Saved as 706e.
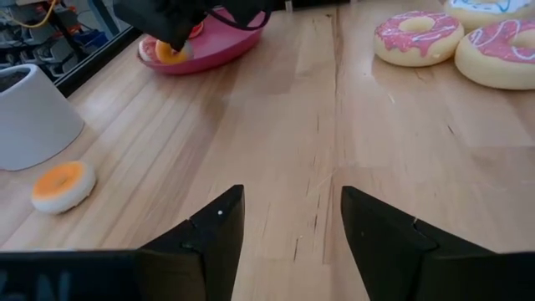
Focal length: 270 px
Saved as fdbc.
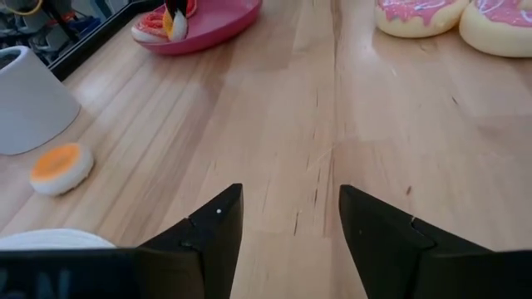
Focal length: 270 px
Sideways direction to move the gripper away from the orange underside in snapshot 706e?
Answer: Right
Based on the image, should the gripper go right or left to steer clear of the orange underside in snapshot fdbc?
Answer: Right
